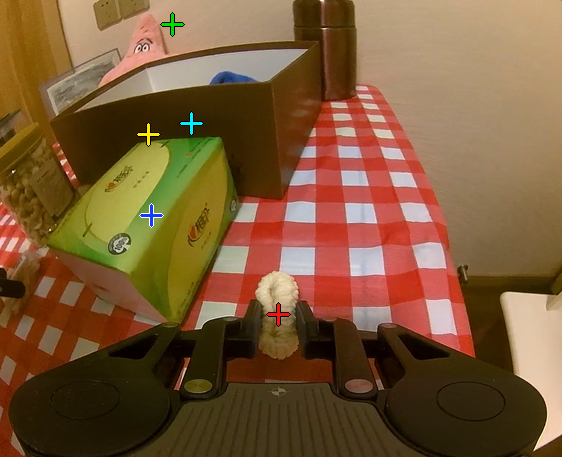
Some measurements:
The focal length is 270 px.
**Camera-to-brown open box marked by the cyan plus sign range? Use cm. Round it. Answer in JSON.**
{"result_cm": 22}

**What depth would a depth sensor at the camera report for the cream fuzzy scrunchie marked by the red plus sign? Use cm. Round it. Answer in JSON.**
{"result_cm": 14}

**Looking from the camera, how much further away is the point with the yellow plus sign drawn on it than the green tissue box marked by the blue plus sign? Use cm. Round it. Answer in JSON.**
{"result_cm": 10}

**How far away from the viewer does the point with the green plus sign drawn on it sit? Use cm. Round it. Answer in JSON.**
{"result_cm": 47}

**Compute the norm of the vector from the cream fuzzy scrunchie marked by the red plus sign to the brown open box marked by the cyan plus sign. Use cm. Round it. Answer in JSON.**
{"result_cm": 18}

